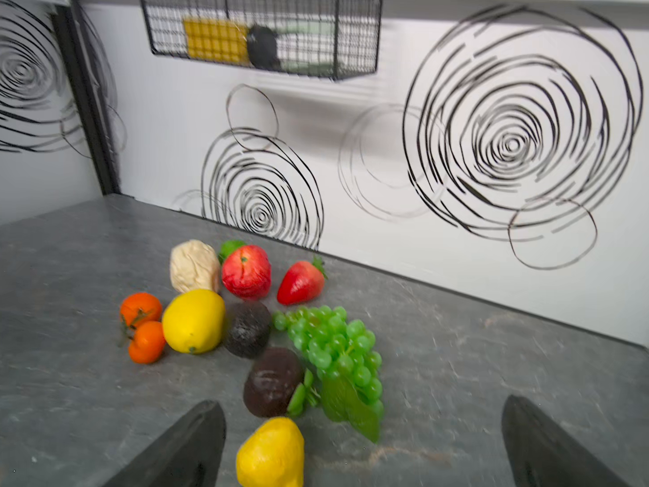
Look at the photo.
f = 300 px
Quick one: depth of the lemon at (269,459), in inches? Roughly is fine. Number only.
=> 9
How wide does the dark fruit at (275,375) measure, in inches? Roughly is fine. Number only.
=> 2
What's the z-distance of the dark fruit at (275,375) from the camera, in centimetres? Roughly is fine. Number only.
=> 29
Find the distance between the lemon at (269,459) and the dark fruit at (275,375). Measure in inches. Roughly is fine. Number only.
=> 3
